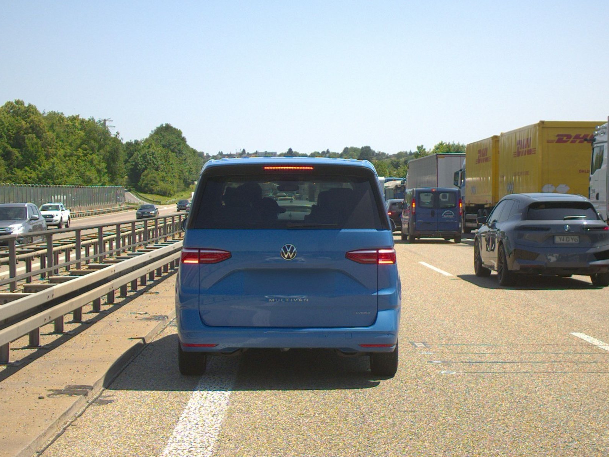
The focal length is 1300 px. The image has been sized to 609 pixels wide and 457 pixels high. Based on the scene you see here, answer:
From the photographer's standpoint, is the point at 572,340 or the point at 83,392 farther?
the point at 572,340

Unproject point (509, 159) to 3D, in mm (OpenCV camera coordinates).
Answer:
(7996, -2677, 50780)

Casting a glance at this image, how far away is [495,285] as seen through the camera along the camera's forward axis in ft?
78.7

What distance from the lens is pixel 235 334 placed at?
10409mm

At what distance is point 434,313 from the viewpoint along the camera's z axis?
17984 mm

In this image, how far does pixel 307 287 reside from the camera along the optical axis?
1039 centimetres

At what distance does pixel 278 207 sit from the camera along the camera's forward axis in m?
11.0

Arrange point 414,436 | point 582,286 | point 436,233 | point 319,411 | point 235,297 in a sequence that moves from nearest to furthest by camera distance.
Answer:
point 414,436 → point 319,411 → point 235,297 → point 582,286 → point 436,233

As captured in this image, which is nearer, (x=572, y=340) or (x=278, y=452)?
(x=278, y=452)

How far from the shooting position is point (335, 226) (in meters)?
10.4

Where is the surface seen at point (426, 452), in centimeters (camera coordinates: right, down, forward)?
(75, 137, 803)

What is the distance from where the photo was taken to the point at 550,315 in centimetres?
1794

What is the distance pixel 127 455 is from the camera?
26.0 feet

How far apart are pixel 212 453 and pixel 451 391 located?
10.1ft

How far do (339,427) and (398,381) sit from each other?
2.16 m

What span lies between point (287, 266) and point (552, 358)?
371 cm

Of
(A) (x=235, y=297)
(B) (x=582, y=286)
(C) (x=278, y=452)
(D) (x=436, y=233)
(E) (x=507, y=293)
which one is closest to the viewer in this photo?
(C) (x=278, y=452)

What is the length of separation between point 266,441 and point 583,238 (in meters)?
15.0

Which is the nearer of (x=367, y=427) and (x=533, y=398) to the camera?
(x=367, y=427)

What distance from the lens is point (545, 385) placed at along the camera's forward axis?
11.0 metres

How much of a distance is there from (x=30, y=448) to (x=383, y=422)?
8.55 feet

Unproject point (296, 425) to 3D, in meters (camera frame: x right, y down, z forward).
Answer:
(-0.05, 1.35, 8.96)

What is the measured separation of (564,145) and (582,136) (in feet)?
2.21
